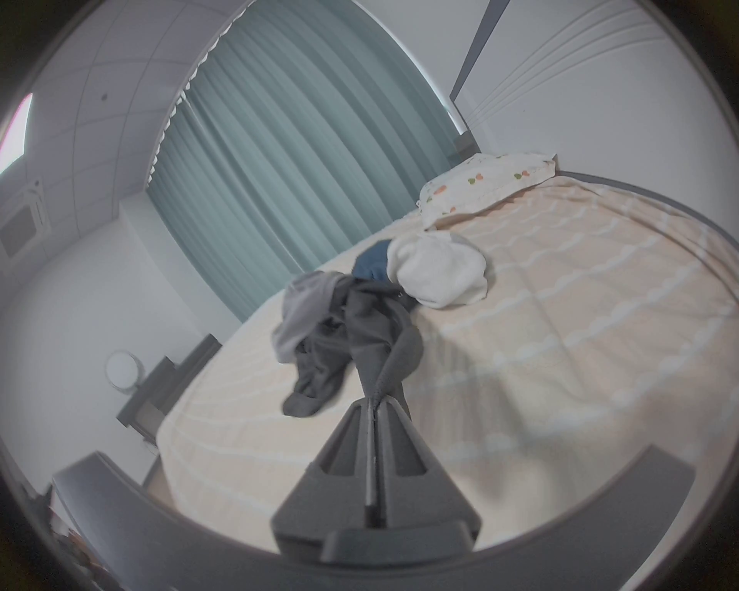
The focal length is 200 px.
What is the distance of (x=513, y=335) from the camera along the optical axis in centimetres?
18.4

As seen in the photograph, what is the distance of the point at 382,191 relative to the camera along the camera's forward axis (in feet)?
4.449

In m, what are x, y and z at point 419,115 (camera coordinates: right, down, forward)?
(0.341, -1.215, 1.033)

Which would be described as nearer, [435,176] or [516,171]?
[516,171]

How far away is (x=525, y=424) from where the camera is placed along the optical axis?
0.115 metres

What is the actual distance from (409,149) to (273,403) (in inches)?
61.51

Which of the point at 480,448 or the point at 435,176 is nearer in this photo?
the point at 480,448

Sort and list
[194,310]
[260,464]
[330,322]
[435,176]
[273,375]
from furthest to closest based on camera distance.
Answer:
[194,310], [435,176], [273,375], [330,322], [260,464]

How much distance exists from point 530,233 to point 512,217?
0.103m

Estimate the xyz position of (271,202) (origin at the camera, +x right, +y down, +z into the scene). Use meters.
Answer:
(-0.868, -0.828, 1.573)

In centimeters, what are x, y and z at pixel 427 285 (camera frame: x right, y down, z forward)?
(8.3, -1.5, 27.8)

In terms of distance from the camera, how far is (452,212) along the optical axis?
500 mm

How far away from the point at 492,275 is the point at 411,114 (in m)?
1.418

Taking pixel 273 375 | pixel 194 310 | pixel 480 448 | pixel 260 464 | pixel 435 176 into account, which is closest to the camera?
pixel 480 448

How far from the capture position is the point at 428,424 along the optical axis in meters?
0.168

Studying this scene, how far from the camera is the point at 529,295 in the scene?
0.206 m

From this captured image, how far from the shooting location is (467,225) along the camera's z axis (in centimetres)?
46.4

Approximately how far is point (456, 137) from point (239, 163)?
178.9 cm

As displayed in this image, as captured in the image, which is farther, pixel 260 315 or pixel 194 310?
pixel 194 310

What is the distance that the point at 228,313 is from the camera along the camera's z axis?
8.400ft

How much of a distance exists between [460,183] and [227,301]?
10.071ft

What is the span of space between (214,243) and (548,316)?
2.799 metres

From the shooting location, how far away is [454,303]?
27.4cm
